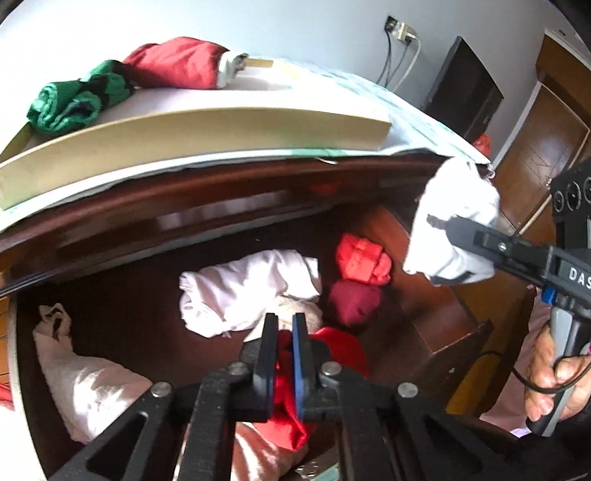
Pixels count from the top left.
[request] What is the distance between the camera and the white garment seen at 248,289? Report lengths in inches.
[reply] about 9.5 in
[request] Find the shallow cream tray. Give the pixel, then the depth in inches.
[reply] 195,138, 5.2 in
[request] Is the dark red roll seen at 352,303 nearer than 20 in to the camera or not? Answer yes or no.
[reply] yes
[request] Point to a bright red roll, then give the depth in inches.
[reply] 362,262, 11.3 in
